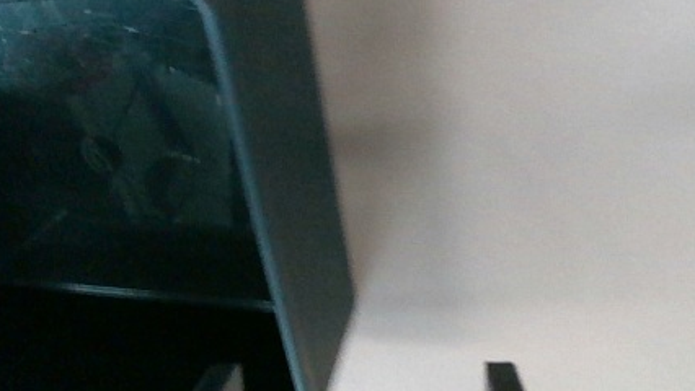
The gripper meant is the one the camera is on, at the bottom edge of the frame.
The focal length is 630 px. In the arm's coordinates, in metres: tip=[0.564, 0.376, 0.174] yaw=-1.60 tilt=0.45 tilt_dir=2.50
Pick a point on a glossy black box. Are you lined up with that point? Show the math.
Glossy black box: pixel (108, 204)
Spot straight below the gripper: (472, 122)
Gap right in the picture ≈ -0.206 m
Gap up in the picture ≈ -0.064 m
Picture right, in the arm's axes = (cos(yaw), sin(yaw)) = (cos(-1.60), sin(-1.60)) = (-0.029, -1.000)
Picture up, in the arm's axes = (-sin(yaw), cos(yaw)) = (1.000, -0.029)
Move = gap right × picture right + gap up × picture up = -0.206 × (-0.029, -1.000) + (-0.064) × (1.000, -0.029) = (-0.058, 0.208) m
Goal = tip + move = (0.564, 0.376) + (-0.058, 0.208) = (0.506, 0.584) m
Length of the move = √((-0.058)² + 0.208²) = 0.216 m
Lined up (within 0.02 m)? 0.216 ≥ 0.02, so no
